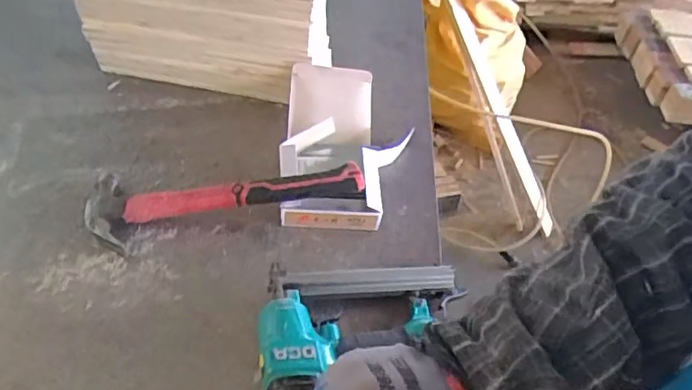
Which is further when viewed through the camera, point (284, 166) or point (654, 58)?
point (654, 58)

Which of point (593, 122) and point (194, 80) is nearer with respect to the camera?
point (194, 80)

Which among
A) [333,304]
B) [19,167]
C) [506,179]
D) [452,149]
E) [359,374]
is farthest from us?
[452,149]

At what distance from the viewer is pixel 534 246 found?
67.93 inches

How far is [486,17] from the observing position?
1684 millimetres

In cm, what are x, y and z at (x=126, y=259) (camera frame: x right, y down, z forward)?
(-25.3, 7.4, 67.5)

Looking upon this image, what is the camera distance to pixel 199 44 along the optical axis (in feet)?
2.877

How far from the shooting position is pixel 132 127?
2.801ft

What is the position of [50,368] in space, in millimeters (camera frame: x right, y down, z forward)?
(-291, 171, 577)

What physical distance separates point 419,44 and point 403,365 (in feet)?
2.989

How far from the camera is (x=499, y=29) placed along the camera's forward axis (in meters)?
1.743

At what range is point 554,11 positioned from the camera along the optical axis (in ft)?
8.096

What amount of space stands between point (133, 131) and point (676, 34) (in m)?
2.161

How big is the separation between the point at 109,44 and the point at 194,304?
19.08 inches

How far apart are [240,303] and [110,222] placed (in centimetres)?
19.1

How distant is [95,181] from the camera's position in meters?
0.754

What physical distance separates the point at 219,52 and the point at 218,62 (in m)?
0.018

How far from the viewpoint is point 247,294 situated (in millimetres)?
647

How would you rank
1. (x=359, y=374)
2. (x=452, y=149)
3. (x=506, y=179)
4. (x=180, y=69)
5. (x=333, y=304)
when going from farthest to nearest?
(x=452, y=149)
(x=506, y=179)
(x=180, y=69)
(x=333, y=304)
(x=359, y=374)

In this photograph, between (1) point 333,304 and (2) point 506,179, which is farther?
(2) point 506,179

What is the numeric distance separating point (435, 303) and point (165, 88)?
1.795ft

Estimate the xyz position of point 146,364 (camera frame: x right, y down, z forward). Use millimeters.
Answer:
(-198, 169, 580)

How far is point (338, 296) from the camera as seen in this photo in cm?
63.9
